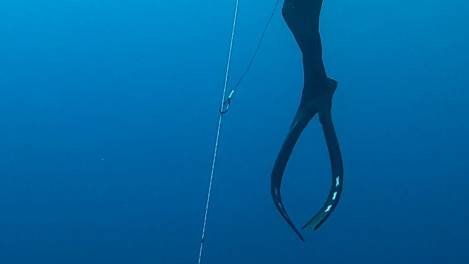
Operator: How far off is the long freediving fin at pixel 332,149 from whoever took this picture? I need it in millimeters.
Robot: Around 4791 millimeters
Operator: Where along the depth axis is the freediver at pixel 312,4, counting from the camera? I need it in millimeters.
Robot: Around 4879 millimeters
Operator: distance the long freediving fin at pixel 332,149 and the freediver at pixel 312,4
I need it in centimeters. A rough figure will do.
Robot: Around 91 centimeters
